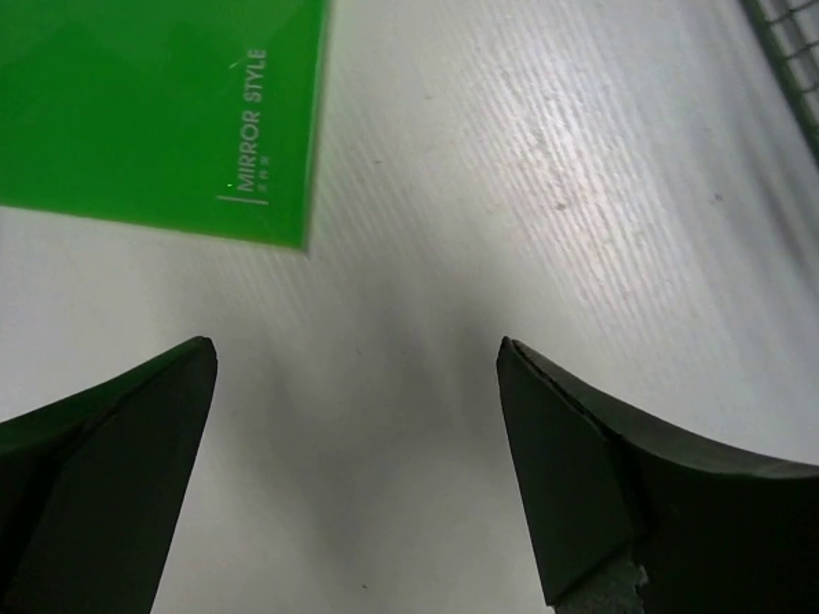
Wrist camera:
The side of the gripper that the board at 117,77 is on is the left.
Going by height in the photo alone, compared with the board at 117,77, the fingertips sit lower.
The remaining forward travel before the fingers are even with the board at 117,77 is 12.1 cm.
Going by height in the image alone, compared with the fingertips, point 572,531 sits lower.
